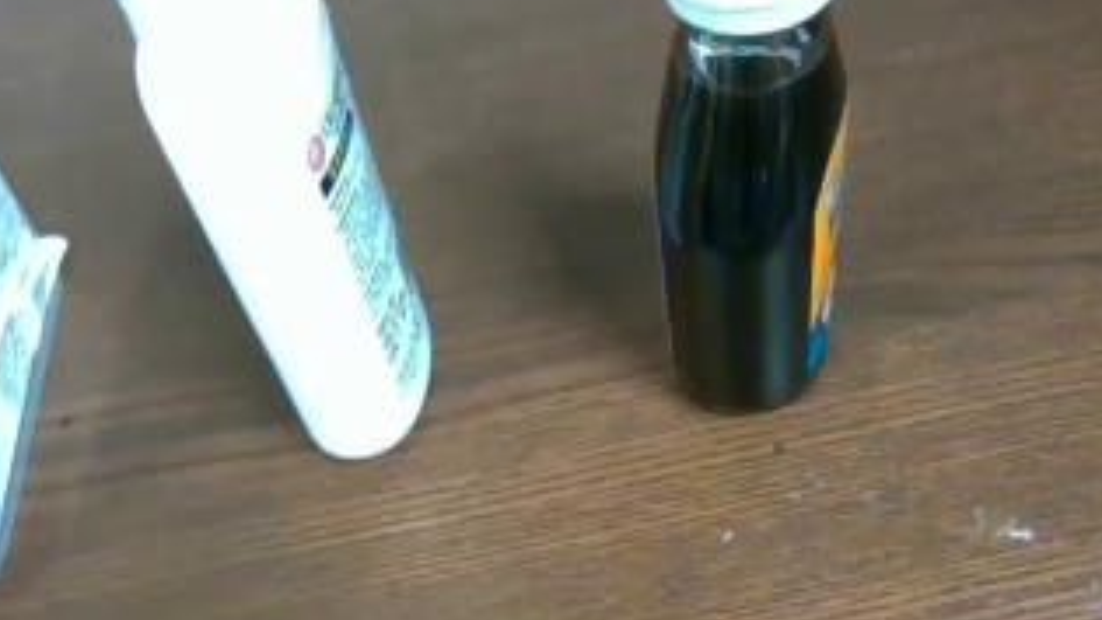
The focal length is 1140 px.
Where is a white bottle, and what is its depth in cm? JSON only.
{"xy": [243, 82], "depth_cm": 18.4}
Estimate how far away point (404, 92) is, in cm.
33.6
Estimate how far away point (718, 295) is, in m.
0.222
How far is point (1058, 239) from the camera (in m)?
0.271
